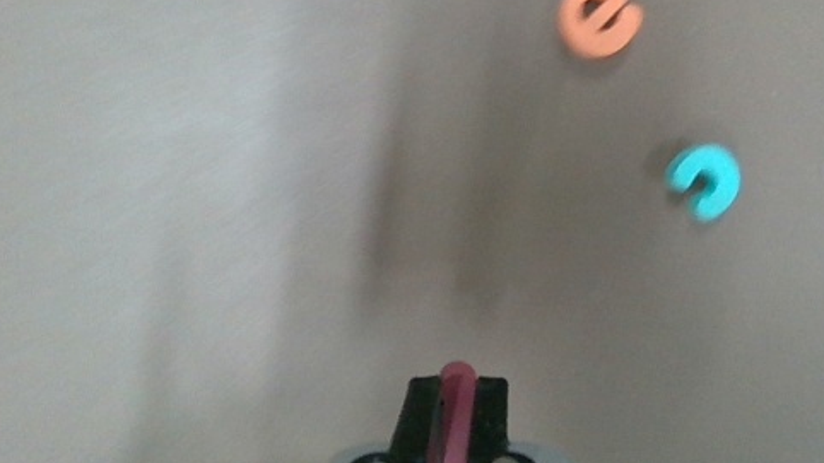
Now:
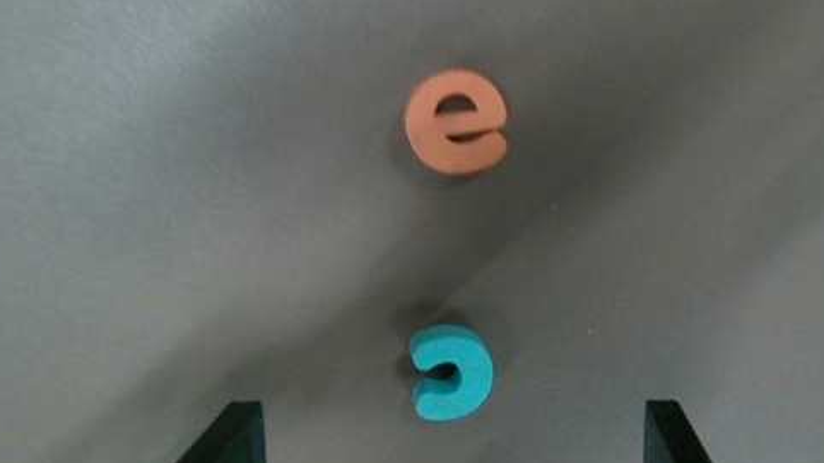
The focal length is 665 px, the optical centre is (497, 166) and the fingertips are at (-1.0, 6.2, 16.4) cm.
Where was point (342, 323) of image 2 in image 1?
[618, 194]
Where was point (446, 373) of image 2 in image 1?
[703, 180]
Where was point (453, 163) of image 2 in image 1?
[615, 42]
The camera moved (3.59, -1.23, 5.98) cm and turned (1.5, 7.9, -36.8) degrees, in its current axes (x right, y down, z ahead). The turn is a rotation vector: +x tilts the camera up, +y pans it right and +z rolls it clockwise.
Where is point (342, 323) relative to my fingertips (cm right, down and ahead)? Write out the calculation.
Same point in image 1: (618, 194)
Lens distortion: small
Without the rotation = (618, 194) rotated by (-1.5, -7.9, 36.8) degrees = (486, 248)
Shift in x = 486 − 342 = 144 px
Pixels from centre = 486 − 497 = -11 px
Depth = (focal length × move right − pixels from centre × move ahead) / shift = (665 × 3.59 − (-11) × 5.98) / 144 = (2387.35 − (-65.78)) / 144 = 2453.13 / 144 = 17.0 cm
Right of the camera = (x − centre x) × depth / focal length = (342 − 497) × 17.0 / 665 = -4.0 cm
Down from the camera = (y − centre y) × depth / focal length = (323 − 166) × 17.0 / 665 = 4.0 cm
From the fingertips = (right, down, depth) − fingertips = (-4.0, 4.0, 17.0) − (-1.0, 6.2, 16.4) = (-3.0, -2.2, 0.6) cm
Would closing now pinch that exact spot? no
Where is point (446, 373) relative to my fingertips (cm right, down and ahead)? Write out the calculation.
Same point in image 1: (703, 180)
Lens distortion: small
Without the rotation = (703, 180) rotated by (-1.5, -7.9, 36.8) degrees = (560, 285)
Shift in x = 560 − 446 = 114 px
Pixels from centre = 560 − 497 = 63 px
Depth = (focal length × move right − pixels from centre × move ahead) / shift = (665 × 3.59 − 63 × 5.98) / 114 = (2387.35 − 376.74) / 114 = 2010.61 / 114 = 17.6 cm
Right of the camera = (x − centre x) × depth / focal length = (446 − 497) × 17.6 / 665 = -1.3 cm
Down from the camera = (y − centre y) × depth / focal length = (373 − 166) × 17.6 / 665 = 5.5 cm
From the fingertips = (right, down, depth) − fingertips = (-1.3, 5.5, 17.6) − (-1.0, 6.2, 16.4) = (-0.3, -0.7, 1.2) cm
Would closing now pinch that exact spot? maybe
